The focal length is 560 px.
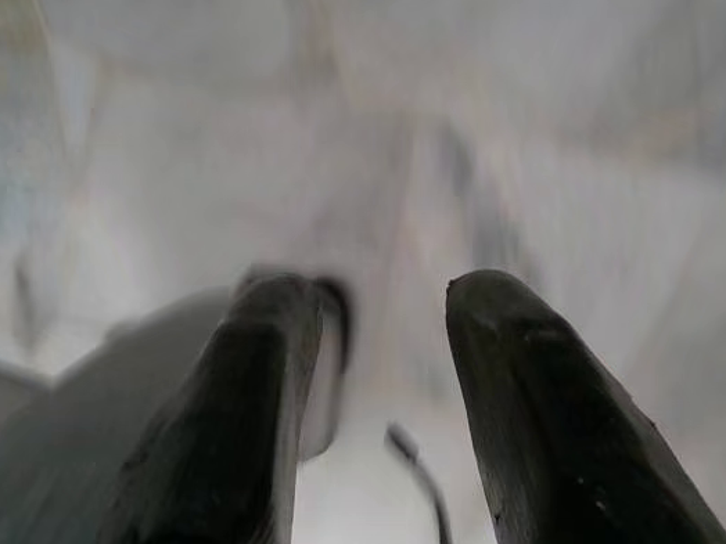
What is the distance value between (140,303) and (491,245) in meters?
0.423

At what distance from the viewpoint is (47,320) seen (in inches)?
26.63

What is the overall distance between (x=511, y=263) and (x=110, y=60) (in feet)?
1.771

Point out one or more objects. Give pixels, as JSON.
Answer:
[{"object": "thin dark cable", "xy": [444, 543]}]

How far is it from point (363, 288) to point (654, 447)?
1.926 feet

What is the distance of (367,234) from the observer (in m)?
0.647

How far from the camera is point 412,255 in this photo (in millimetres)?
645

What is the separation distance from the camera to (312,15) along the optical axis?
64.5 cm

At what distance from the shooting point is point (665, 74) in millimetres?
624

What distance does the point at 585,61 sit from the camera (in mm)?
628

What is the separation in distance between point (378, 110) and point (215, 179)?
8.29 inches

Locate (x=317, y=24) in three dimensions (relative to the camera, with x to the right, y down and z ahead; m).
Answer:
(-0.054, -0.294, 0.645)

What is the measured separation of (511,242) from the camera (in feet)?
2.093

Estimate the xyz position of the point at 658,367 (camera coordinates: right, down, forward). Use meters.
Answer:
(0.336, 0.109, 0.632)

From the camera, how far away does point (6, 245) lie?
2.220 feet
